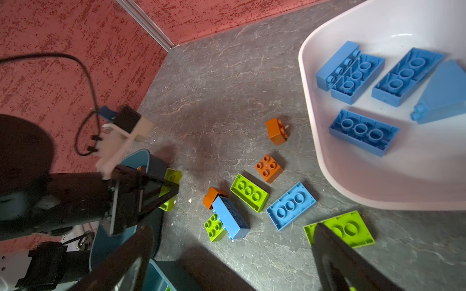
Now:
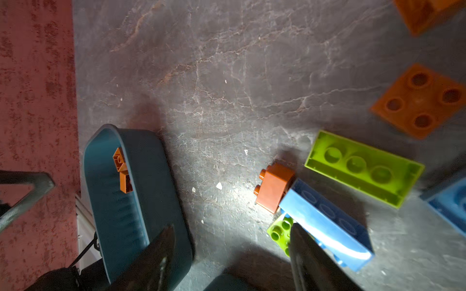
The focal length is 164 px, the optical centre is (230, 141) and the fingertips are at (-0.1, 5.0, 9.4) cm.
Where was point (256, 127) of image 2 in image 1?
[217, 170]
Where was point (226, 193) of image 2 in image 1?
[192, 205]
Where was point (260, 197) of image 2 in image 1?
[205, 200]
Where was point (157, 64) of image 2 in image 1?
[182, 128]
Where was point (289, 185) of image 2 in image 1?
[219, 194]
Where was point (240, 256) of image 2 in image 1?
[186, 250]
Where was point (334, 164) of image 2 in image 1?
[240, 190]
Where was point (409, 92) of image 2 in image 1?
[263, 162]
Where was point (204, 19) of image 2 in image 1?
[211, 115]
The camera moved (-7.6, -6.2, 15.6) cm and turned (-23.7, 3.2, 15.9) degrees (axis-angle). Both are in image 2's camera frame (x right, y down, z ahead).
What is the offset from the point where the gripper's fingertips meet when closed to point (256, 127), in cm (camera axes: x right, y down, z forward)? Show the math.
Match in image 1: (217, 170)
Lens distortion: small
Without the rotation = (217, 170) rotated by (23.7, -3.2, -15.9) degrees = (207, 106)
Parallax in x = 207 - 256 = -49 px
Pixels from centre = 207 - 230 = -23 px
Depth = (focal length * move right - pixels from centre * move ahead) / parallax = (164 * (-7.6) - (-23) * 15.6) / (-49) = (-1246.4 - (-358.8)) / (-49) = -887.6 / (-49) = 18.1 cm
Right of the camera ~ 2.9 cm
Down from the camera ~ -1.4 cm
Offset = (right, down, depth) - fingertips = (2.9, -1.4, 18.1) - (-0.1, 5.0, 9.4) = (3.0, -6.4, 8.7) cm
Would closing now pinch that exact spot? no
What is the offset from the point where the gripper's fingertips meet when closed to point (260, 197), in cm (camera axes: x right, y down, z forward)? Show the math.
Match in image 1: (205, 200)
Lens distortion: small, but non-square pixels can throw off triangulation
Depth ~ 14.6 cm
Right of the camera ~ 2.7 cm
Down from the camera ~ 4.7 cm
Offset = (right, down, depth) - fingertips = (2.7, 4.7, 14.6) - (-0.1, 5.0, 9.4) = (2.8, -0.3, 5.2) cm
Would closing now pinch that exact spot? no
